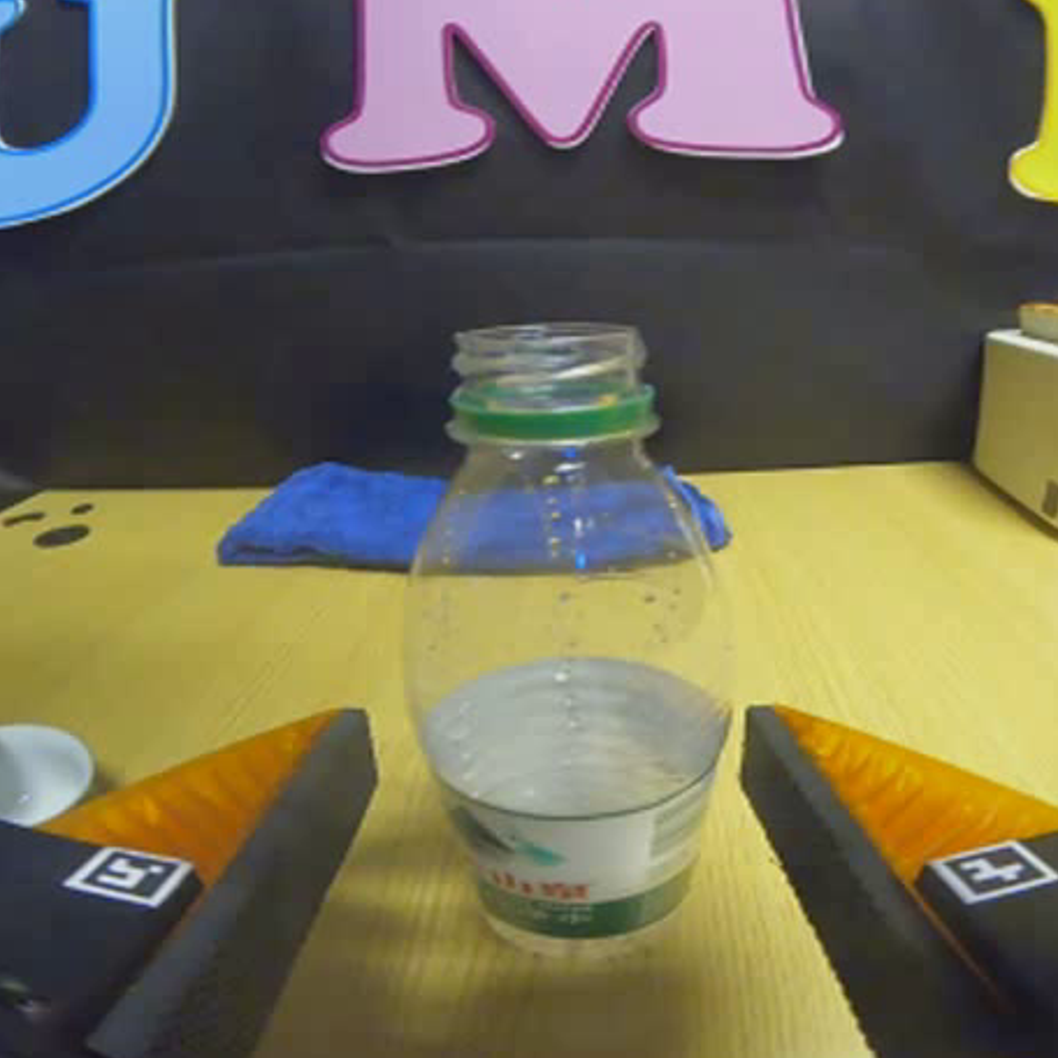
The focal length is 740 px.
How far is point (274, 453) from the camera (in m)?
0.611
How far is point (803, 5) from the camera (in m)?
0.456
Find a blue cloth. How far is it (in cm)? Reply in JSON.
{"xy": [339, 516], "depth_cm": 55.0}
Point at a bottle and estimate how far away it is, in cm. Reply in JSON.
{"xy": [567, 620], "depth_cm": 12.9}
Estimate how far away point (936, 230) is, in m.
0.536
